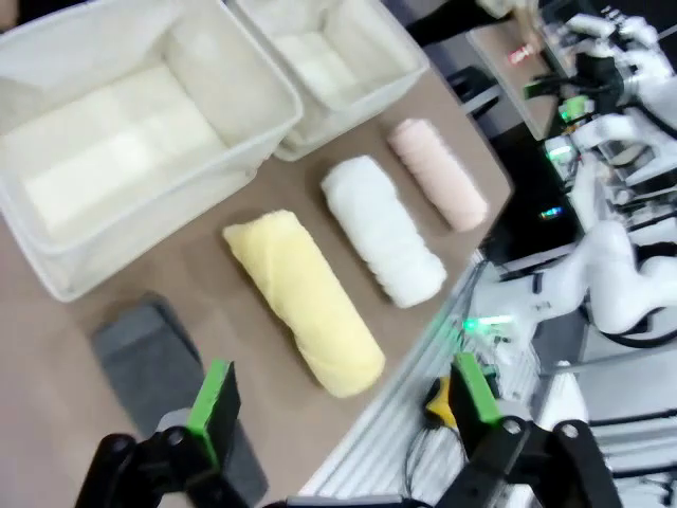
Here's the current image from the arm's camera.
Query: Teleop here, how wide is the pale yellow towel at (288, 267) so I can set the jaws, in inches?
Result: 2.8 in
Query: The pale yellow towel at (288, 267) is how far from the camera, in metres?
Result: 0.382 m
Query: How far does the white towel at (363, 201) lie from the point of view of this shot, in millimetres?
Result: 472 mm
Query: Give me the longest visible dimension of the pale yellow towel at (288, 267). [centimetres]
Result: 21.1 cm
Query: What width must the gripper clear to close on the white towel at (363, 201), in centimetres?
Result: 8.1 cm
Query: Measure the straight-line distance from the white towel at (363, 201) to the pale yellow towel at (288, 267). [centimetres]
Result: 14.5 cm
